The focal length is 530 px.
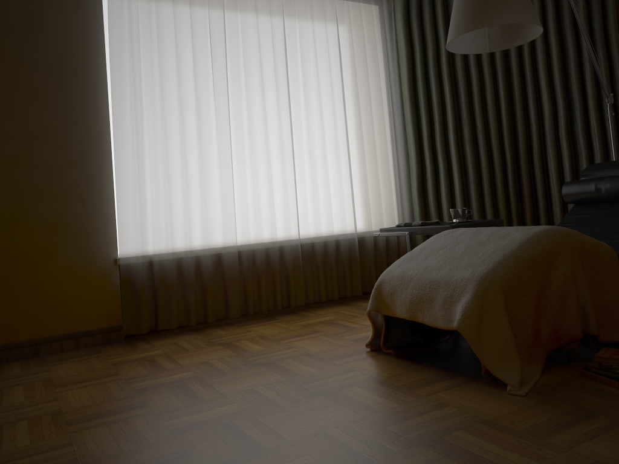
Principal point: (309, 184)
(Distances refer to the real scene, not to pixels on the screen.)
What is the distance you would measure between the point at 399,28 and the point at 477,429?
3.21 metres

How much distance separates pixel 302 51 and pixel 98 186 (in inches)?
64.4

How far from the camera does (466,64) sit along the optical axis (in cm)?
402

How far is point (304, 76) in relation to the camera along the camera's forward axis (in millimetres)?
3718

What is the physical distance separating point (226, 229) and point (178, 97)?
2.83 ft

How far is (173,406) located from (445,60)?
3.07 metres

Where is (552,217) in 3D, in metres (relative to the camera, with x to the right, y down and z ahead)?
(1.76, 0.24, 3.86)

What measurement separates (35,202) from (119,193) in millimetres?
434

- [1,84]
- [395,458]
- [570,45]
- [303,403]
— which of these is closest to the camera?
[395,458]

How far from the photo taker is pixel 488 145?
396cm

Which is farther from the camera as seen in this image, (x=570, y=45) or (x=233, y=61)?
(x=570, y=45)

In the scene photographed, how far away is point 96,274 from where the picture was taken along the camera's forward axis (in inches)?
119

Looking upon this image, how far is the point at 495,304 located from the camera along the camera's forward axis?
6.05 ft

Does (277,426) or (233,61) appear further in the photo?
(233,61)

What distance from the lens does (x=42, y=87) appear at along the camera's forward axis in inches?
117

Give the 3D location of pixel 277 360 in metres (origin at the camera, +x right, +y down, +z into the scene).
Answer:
(-0.14, 0.79, 2.37)

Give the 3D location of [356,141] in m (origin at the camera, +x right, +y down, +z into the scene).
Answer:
(0.34, -0.31, 3.92)

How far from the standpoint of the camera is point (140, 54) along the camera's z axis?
3.19 meters

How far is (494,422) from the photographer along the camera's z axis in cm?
153

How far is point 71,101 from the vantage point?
3044mm

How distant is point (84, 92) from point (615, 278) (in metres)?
2.85

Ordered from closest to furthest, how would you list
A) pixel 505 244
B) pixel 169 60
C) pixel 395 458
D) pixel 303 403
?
1. pixel 395 458
2. pixel 303 403
3. pixel 505 244
4. pixel 169 60

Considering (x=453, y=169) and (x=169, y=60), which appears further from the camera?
(x=453, y=169)
